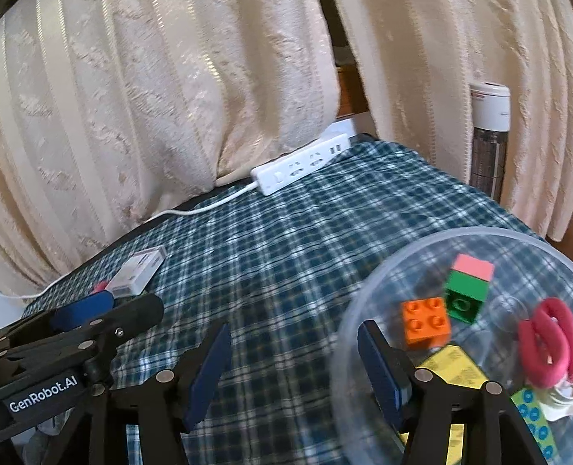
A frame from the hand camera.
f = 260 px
**Are the camera and the white-topped tower appliance at (488, 141) separated by more than 1 m?**
no

**So how far away from us is the green-and-pink brick at (467, 290) in this picture? Answer in m. Reply in plain English.**
The depth at the green-and-pink brick at (467, 290) is 0.139 m.

**What's the camera's distance to the yellow box at (455, 368)? Answer in m. Reply in plain English.**
By my estimate, the yellow box at (455, 368) is 0.102 m from the camera.

**What's the z-distance of the orange brick at (427, 325) from the camera? Answer in m. Reply in plain English.**
The camera's distance to the orange brick at (427, 325) comes out to 0.143 m.

**Find the depth of point (180, 209). Answer in m. Reply in plain English.**
In camera coordinates, point (180, 209) has a depth of 0.500 m.

**From the camera, how far is point (208, 359)? Answer in m. Reply in plain English.**
From the lens, point (208, 359) is about 0.082 m away.

